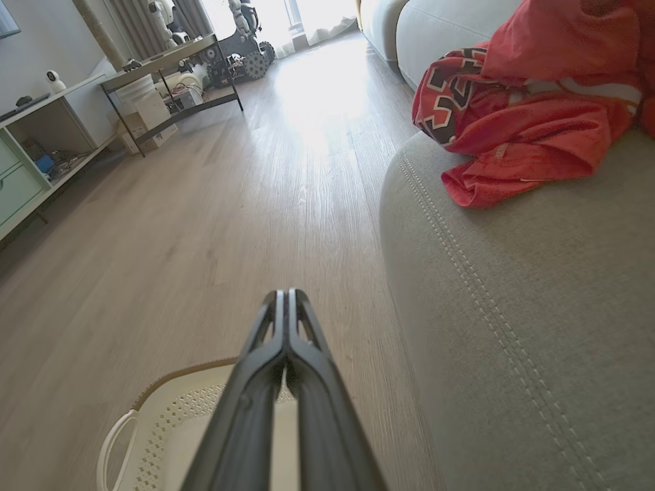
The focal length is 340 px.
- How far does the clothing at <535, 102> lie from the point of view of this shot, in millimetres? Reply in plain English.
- From where the picture was taken, the clothing at <535, 102> is about 277 millimetres away.
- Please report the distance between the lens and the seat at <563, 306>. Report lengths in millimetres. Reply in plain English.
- The camera sees the seat at <563, 306> at a depth of 220 millimetres.
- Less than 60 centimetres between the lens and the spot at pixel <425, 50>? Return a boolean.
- false
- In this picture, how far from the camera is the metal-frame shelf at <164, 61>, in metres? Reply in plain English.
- In camera coordinates, the metal-frame shelf at <164, 61> has a depth of 1.888 metres.
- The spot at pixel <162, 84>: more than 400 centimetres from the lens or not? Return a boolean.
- false
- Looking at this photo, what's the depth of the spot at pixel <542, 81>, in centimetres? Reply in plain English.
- Looking through the camera, the spot at pixel <542, 81> is about 27.0 centimetres away.
